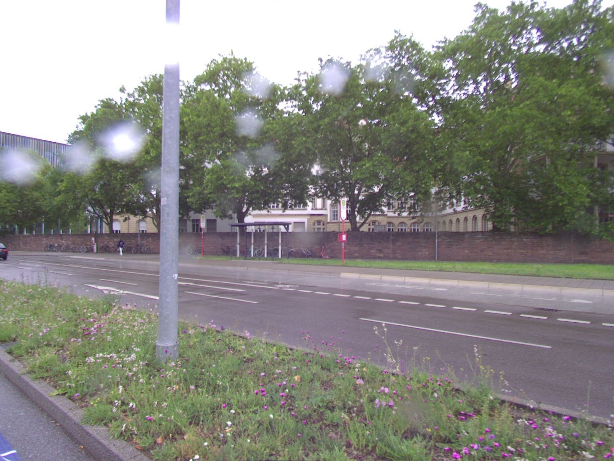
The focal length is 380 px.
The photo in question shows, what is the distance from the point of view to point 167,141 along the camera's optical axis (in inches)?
157

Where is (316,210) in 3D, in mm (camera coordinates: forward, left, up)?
(65187, -1533, 3283)

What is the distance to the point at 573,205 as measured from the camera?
26586 mm

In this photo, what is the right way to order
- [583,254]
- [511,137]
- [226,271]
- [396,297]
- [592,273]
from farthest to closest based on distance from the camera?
[583,254], [511,137], [226,271], [592,273], [396,297]

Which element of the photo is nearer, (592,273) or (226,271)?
(592,273)

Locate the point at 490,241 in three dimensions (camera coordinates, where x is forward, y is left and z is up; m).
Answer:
(30.85, -14.19, -0.81)

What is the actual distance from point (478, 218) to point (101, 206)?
4657 cm

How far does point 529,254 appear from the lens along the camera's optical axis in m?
30.5

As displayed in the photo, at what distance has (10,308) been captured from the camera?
650cm

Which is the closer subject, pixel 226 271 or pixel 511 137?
pixel 226 271

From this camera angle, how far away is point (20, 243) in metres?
52.6

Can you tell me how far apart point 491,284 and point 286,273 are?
9.24 m

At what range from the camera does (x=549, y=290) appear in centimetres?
1242

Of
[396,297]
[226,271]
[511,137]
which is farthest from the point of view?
[511,137]

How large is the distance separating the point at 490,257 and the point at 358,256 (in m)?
10.1

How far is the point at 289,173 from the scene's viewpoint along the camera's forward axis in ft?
108

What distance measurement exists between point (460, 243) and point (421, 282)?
1807cm

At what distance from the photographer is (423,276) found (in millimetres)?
15835

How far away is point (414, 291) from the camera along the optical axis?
42.5 feet

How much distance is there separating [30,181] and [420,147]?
54.7m

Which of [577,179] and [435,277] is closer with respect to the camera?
[435,277]

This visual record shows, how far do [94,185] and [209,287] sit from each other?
28.0 metres

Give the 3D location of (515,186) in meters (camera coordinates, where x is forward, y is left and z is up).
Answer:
(30.95, -16.17, 3.31)
